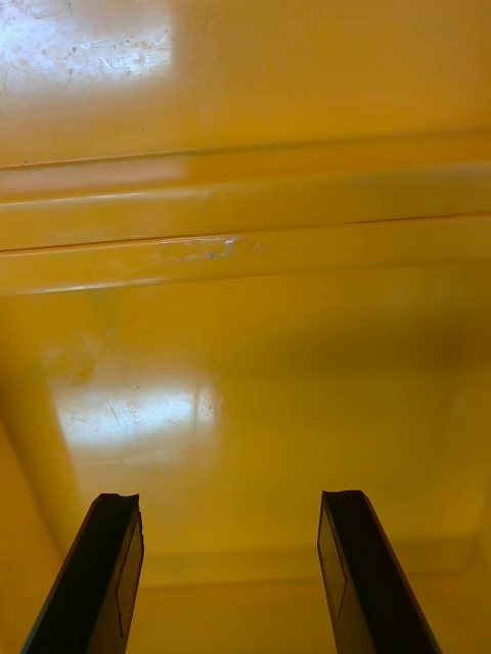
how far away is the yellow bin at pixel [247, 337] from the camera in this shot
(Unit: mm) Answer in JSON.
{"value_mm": 210}
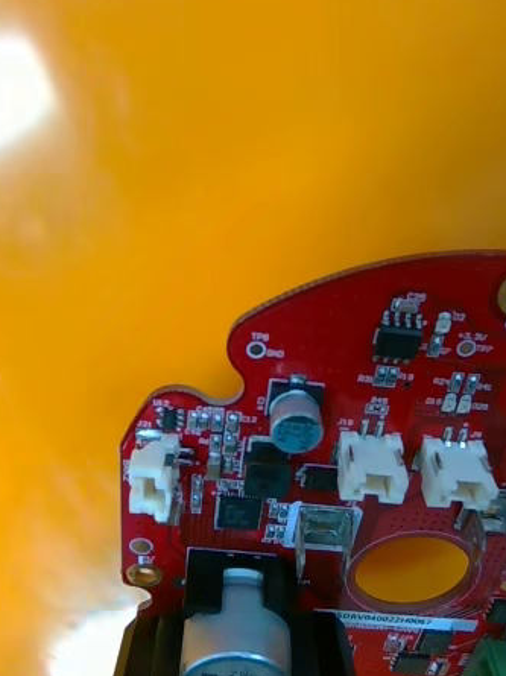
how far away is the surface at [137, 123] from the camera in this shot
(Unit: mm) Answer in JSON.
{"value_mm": 98}
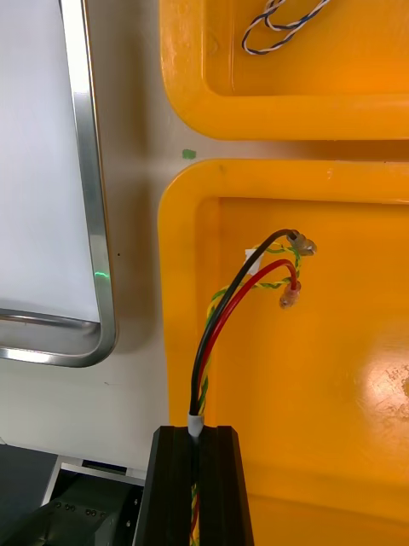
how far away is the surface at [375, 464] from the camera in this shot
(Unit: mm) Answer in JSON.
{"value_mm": 256}
